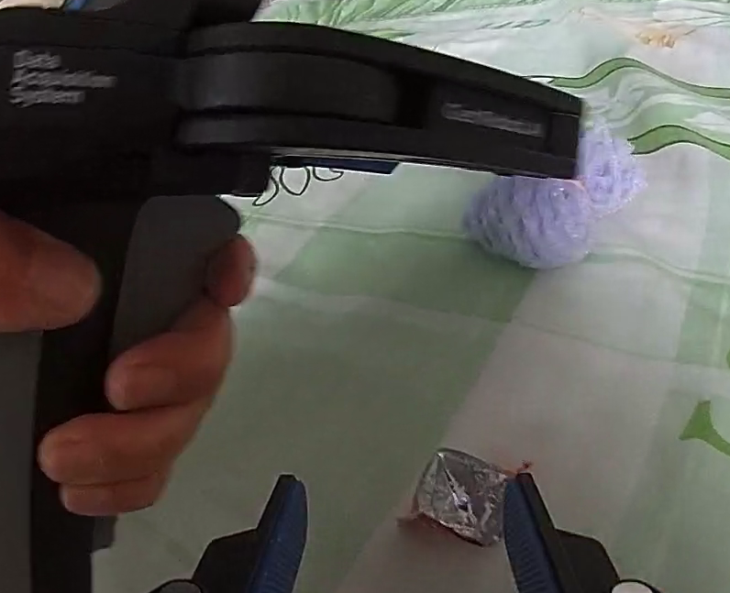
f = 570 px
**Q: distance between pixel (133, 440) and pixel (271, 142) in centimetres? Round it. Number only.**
7

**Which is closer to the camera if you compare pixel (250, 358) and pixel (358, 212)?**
pixel (250, 358)

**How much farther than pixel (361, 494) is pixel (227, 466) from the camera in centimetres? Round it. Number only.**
3

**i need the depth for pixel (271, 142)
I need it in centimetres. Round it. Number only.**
8

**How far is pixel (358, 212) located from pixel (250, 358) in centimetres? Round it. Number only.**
10

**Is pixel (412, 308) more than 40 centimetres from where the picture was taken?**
No

